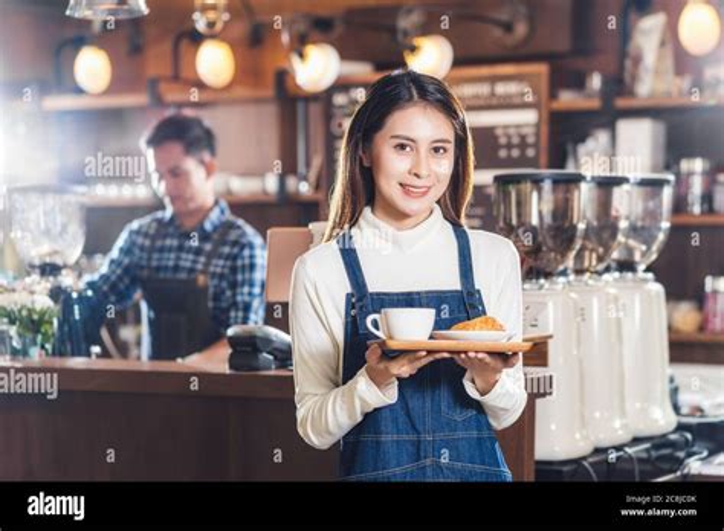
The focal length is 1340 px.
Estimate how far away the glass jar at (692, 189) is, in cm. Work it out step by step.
Opposite edges: (695, 156), (694, 215)
True size ≈ 20.7 cm
Size in pixels = sqrt((695 - 694)^2 + (215 - 156)^2) = 59 px
Depth = focal length * true size / size in pixels = 1340 * 20.7 / 59 = 470.1 cm
